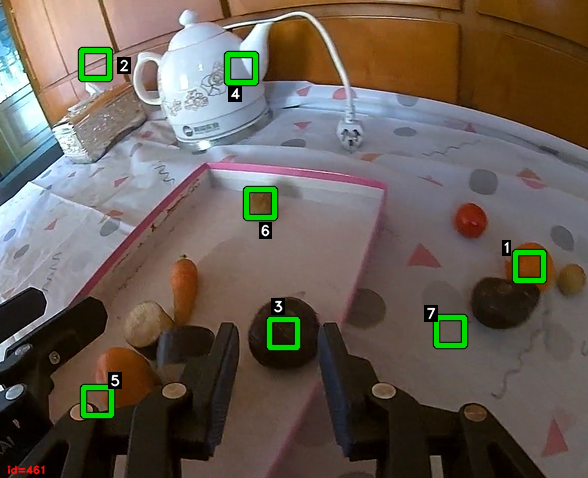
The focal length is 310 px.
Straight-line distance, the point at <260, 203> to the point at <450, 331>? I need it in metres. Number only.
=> 0.180
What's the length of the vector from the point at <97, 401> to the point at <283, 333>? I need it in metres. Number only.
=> 0.142
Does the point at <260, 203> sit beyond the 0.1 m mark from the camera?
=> Yep
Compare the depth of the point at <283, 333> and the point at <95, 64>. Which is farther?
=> point at <95, 64>
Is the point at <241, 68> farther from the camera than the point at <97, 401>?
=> Yep
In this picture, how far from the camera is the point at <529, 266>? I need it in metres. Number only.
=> 0.170
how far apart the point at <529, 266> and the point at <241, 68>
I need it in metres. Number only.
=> 0.380
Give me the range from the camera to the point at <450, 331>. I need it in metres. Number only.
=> 0.178
